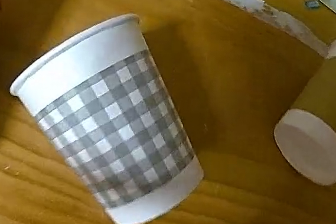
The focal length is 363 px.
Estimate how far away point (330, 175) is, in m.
0.208
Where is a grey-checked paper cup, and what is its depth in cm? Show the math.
Location: (117, 123)
Endpoints: (65, 41), (168, 211)
Size in the image = √((168 - 65)² + (211 - 41)²) = 199 px
Real size ≈ 8.4 cm
Distance = focal length × real size / size in the image = 363 × 8.4 / 199 = 15.3 cm
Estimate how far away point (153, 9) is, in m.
0.227
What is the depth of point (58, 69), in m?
0.140
